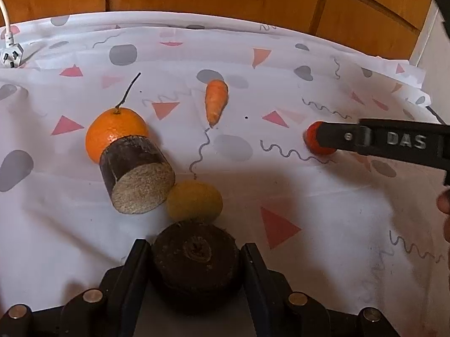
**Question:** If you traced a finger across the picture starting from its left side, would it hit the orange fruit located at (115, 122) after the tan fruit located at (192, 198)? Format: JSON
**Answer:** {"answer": "no"}

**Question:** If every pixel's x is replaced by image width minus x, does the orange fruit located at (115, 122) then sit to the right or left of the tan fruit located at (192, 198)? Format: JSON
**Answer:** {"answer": "right"}

